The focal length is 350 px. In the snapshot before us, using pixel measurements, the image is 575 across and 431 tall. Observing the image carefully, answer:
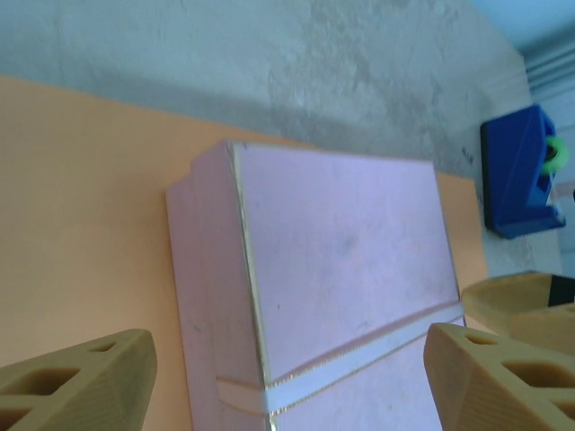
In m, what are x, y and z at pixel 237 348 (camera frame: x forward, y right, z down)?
(0.130, -0.017, 0.050)

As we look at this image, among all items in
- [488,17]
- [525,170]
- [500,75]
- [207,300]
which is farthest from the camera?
[488,17]

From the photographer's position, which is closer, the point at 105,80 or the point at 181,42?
the point at 105,80

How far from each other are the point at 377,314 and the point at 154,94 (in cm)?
15.8

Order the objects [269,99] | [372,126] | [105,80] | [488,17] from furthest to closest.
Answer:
[488,17], [372,126], [269,99], [105,80]

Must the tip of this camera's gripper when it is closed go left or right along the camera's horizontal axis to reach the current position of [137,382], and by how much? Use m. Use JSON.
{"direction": "left", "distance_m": 0.037}

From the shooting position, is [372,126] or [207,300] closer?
[207,300]

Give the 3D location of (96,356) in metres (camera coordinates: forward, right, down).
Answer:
(0.076, -0.041, 0.031)

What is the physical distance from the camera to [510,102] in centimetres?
57.2

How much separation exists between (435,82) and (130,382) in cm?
43.1

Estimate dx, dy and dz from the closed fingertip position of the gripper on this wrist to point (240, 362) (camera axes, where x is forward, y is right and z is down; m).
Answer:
(0.034, -0.017, 0.021)

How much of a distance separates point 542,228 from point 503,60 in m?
0.34

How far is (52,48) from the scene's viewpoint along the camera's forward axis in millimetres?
158

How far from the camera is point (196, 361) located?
0.16 metres

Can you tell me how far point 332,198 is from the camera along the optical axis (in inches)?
6.10

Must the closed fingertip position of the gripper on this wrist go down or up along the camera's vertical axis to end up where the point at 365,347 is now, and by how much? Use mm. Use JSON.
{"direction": "down", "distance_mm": 24}

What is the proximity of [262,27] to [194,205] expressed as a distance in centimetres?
15.9

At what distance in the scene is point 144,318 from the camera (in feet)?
0.53

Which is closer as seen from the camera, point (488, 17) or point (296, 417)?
point (296, 417)

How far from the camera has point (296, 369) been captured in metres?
0.13

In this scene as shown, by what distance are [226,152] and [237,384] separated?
0.09m

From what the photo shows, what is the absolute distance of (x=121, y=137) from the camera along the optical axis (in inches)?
6.68

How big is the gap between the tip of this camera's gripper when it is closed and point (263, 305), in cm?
3.1

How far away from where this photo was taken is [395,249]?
17.9 cm

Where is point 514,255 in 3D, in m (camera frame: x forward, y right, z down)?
(0.461, 0.307, 0.056)

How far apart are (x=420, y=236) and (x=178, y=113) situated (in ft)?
0.49

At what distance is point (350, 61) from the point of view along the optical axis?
0.998 ft
